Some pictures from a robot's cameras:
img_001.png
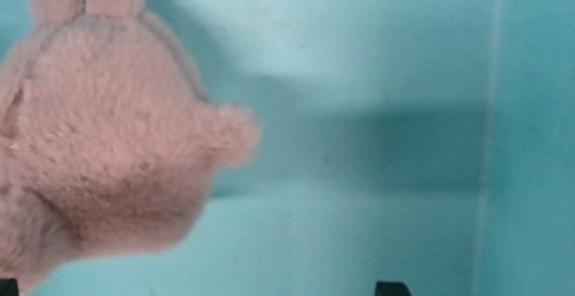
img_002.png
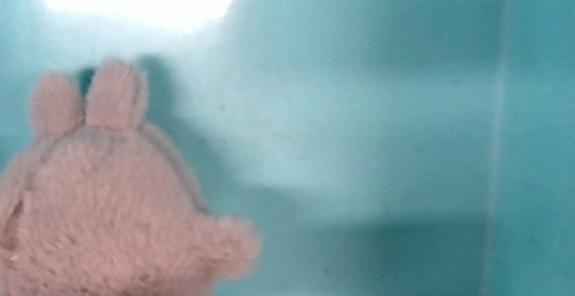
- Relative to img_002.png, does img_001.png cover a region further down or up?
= down
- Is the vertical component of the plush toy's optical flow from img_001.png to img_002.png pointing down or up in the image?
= down
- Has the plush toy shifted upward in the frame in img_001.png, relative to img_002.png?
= yes
